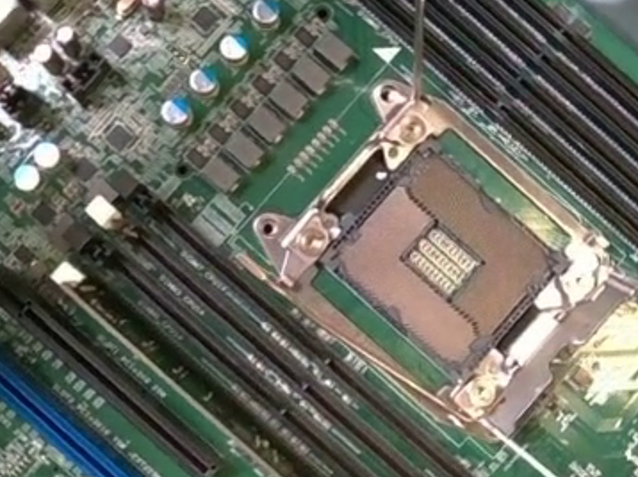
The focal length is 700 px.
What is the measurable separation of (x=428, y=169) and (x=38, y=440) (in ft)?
0.49

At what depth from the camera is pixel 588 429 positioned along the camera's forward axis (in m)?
0.23

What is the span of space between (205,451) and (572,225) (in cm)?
13.5

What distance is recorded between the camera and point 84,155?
0.706 feet

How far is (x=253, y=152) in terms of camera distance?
213 mm

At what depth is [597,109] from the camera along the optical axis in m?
0.23

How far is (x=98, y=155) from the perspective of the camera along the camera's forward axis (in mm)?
215

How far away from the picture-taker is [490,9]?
0.23m

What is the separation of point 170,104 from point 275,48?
39mm

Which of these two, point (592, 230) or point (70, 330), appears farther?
point (592, 230)

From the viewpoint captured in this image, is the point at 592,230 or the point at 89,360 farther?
the point at 592,230

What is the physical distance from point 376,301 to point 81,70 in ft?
0.38

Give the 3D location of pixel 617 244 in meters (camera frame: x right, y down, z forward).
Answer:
(0.094, 0.002, 0.231)

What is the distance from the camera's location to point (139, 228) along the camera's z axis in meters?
0.21

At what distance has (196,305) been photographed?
216 millimetres

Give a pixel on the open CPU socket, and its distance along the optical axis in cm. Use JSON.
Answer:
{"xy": [437, 246], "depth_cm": 22.6}

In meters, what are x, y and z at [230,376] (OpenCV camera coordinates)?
(-0.027, 0.042, 0.214)
